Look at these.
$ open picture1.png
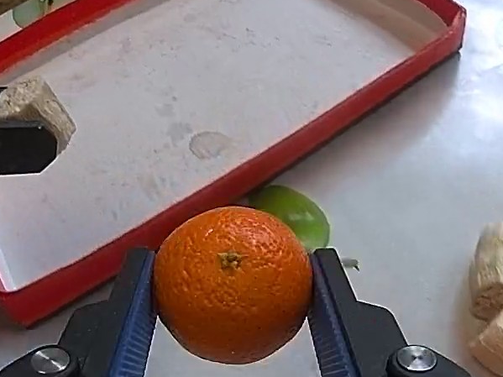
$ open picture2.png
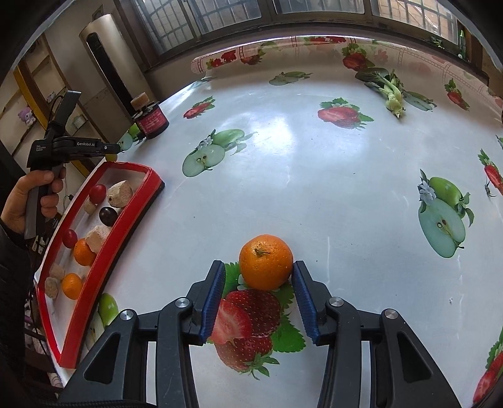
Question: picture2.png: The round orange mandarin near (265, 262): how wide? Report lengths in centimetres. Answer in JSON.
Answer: {"value_cm": 3.3}

